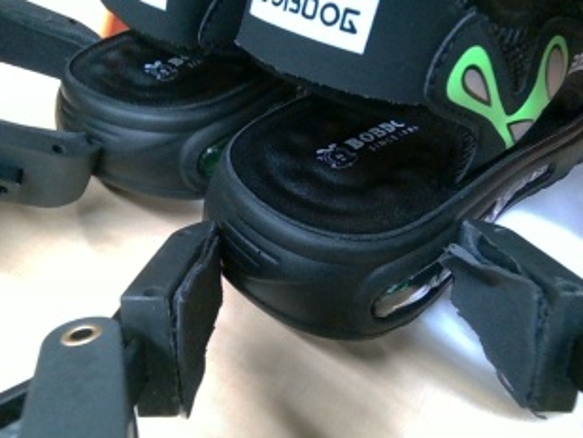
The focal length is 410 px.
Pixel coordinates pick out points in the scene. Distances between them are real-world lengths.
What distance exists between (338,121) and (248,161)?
3.1 centimetres

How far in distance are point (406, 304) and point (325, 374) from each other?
0.034 m

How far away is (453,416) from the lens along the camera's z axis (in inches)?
4.32

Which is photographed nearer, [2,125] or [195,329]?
[195,329]

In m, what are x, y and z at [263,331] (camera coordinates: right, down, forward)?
(-0.008, 0.034, 0.125)

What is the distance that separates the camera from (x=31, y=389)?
0.174 feet

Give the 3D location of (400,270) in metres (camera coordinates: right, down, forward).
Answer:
(0.026, 0.012, 0.097)

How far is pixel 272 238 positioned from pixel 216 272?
0.74 inches

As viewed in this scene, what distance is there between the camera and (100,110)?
122 mm

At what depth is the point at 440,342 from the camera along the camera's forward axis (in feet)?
0.401

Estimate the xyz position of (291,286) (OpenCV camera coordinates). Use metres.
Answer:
(0.000, 0.016, 0.099)

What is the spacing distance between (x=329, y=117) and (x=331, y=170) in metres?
0.023

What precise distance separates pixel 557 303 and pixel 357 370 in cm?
6.6

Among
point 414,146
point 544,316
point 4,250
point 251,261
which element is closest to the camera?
point 544,316

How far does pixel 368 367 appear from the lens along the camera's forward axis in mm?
118

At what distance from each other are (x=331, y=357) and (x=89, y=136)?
98 mm

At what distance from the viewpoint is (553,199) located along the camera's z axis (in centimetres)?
14.7

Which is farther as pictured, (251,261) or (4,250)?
(4,250)

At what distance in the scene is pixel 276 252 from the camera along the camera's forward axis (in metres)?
0.099

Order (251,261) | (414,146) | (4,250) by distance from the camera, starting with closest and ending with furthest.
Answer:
(251,261)
(414,146)
(4,250)

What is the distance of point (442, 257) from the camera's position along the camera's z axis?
8.7 centimetres

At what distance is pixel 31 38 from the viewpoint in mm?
145

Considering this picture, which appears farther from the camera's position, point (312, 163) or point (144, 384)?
point (312, 163)
